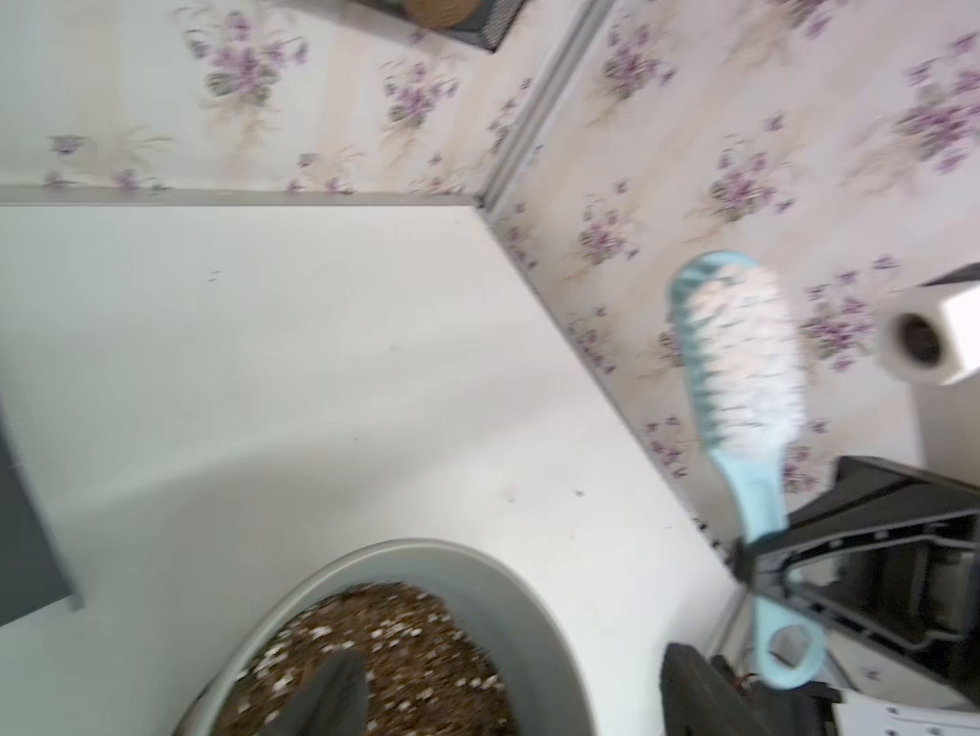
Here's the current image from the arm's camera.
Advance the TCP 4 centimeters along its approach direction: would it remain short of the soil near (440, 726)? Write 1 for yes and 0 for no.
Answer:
1
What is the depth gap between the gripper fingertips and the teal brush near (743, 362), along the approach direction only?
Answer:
8.3 centimeters
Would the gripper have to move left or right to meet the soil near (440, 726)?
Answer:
left
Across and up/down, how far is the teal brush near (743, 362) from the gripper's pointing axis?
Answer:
right by 7.6 centimeters and up by 3.0 centimeters
